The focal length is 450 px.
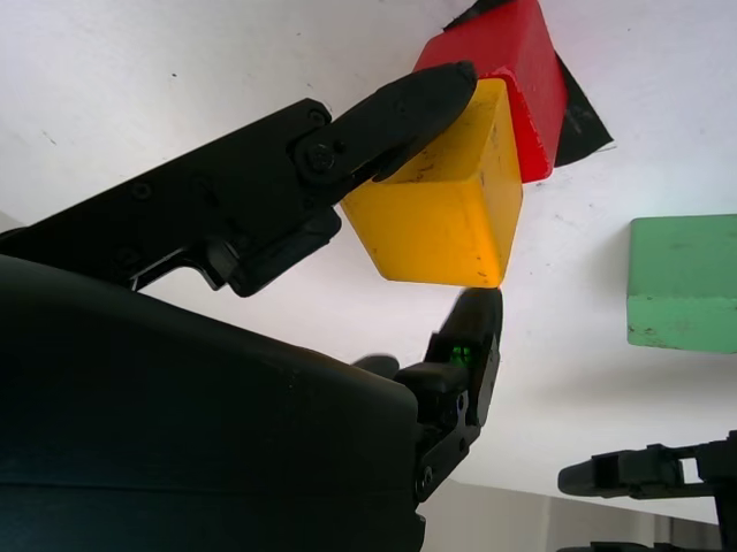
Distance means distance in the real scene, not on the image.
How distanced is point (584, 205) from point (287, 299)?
31.9cm

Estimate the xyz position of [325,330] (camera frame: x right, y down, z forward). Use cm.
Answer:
(-6.0, 6.1, 51.5)

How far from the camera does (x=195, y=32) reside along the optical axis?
23.2 cm

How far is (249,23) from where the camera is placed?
0.22 meters

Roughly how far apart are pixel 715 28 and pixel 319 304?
0.37 metres

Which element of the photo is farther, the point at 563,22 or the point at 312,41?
the point at 312,41

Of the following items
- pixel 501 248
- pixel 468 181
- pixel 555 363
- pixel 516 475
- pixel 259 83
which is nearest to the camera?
pixel 468 181

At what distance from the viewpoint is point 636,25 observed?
0.16m

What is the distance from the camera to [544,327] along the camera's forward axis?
0.35m

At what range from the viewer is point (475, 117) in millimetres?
122

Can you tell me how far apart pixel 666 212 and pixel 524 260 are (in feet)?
0.29

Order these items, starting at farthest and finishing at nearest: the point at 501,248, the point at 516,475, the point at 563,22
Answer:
the point at 516,475
the point at 563,22
the point at 501,248

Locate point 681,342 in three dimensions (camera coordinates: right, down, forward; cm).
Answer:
(14.8, 3.2, 22.0)

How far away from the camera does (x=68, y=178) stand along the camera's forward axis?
42.3 centimetres

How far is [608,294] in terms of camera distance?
0.29m

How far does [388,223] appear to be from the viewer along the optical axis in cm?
13.1

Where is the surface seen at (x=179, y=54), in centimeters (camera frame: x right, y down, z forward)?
(-11.0, -12.3, 24.8)

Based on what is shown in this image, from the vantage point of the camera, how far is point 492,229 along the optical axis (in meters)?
0.12

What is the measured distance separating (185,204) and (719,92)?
0.20m

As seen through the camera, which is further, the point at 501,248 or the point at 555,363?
the point at 555,363

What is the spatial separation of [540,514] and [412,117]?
2.10 m

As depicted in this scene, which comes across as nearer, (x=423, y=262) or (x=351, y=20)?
(x=423, y=262)

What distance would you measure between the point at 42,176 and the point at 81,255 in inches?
18.87
